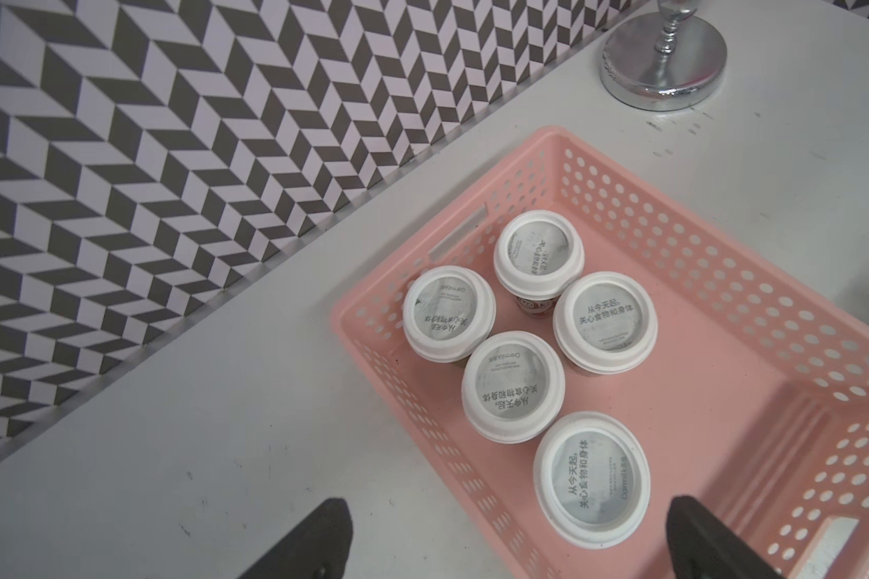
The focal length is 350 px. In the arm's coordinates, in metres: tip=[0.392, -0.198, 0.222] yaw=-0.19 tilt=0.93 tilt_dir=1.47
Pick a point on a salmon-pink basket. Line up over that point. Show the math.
Salmon-pink basket: pixel (787, 419)
Where the gripper would land: (521, 493)
Error right in the image ~ 0.213 m
Error up in the image ~ 0.048 m
Image right, in the arm's axes = (cos(yaw), sin(yaw)) = (cos(-0.19), sin(-0.19)) = (0.982, -0.189)
Image up, in the arm's axes = (-sin(yaw), cos(yaw)) = (0.189, 0.982)
Move = error right * image right + error up * image up = 0.213 * (0.982, -0.189) + 0.048 * (0.189, 0.982) = (0.218, 0.007) m
Target = tip + move = (0.392, -0.198) + (0.218, 0.007) = (0.610, -0.191) m
Distance to move = sqrt(0.218**2 + 0.007**2) = 0.218 m
Lined up before moving (within 0.02 m)? 0.218 >= 0.02, so no
